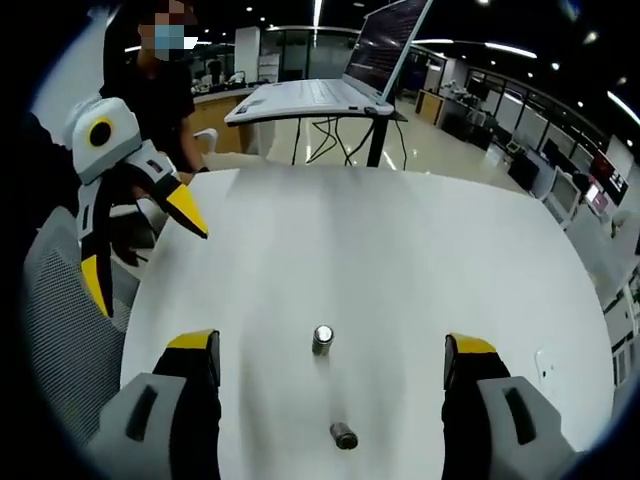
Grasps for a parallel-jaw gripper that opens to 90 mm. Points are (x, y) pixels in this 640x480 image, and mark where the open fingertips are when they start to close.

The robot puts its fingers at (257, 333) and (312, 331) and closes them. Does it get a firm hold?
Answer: No

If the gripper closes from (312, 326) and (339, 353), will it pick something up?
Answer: Yes

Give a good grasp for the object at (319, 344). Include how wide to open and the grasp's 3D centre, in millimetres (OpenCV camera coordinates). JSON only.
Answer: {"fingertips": [[300, 338], [342, 347]], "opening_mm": 37, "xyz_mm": [-6, 86, 172]}

